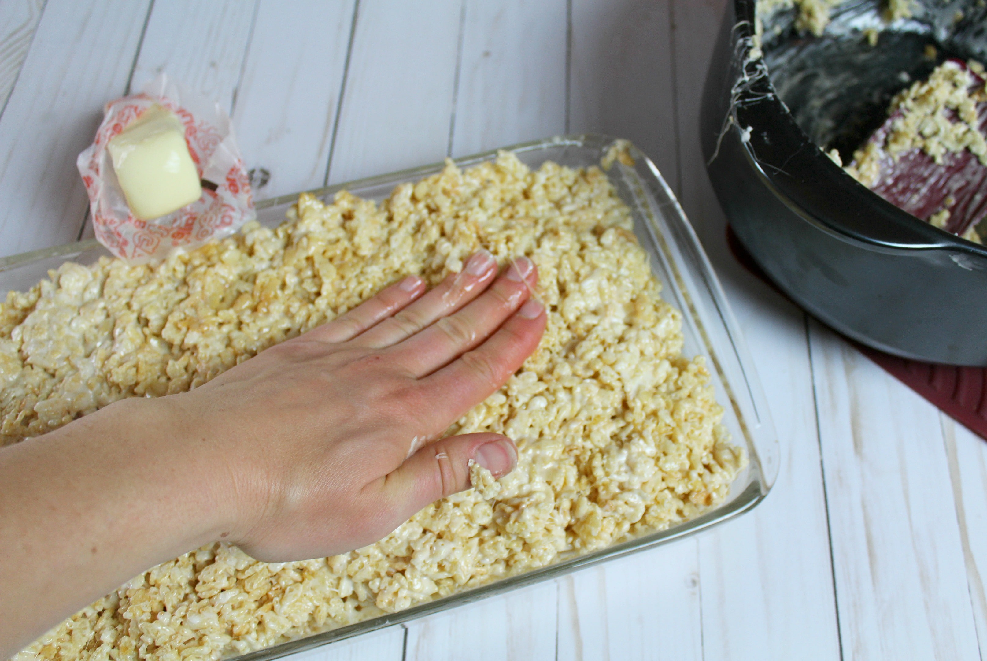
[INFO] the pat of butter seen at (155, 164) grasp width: 1.4 in
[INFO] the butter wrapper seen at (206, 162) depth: 19.2 in
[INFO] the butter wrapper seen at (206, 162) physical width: 3.4 in
